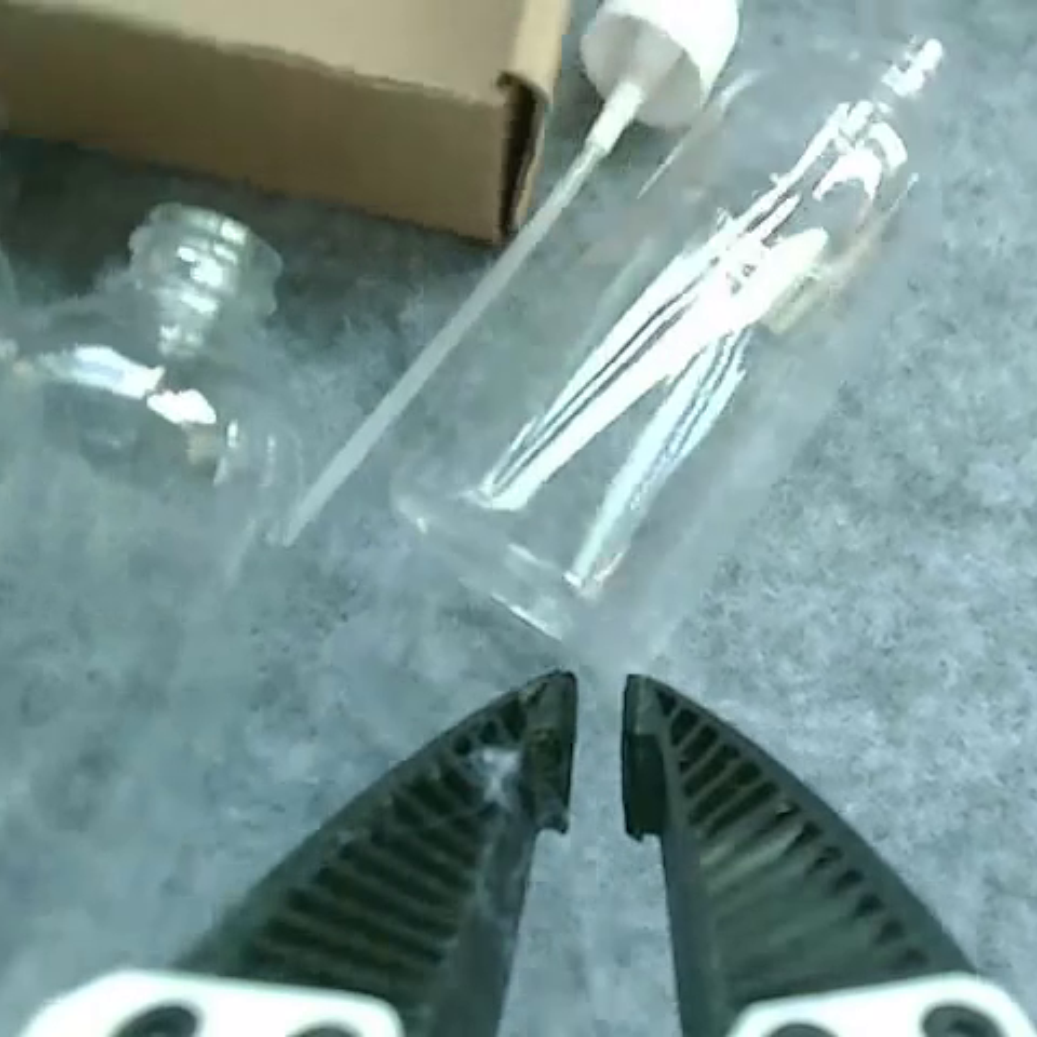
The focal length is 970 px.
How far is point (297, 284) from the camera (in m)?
0.154
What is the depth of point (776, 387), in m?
0.165
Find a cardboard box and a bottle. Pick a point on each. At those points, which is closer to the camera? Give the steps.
Cardboard box: pixel (398, 109), depth ≈ 12.7 cm
Bottle: pixel (590, 448), depth ≈ 15.5 cm
Depths: 12.7 < 15.5
Closer to the camera: cardboard box
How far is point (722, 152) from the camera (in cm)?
17.4
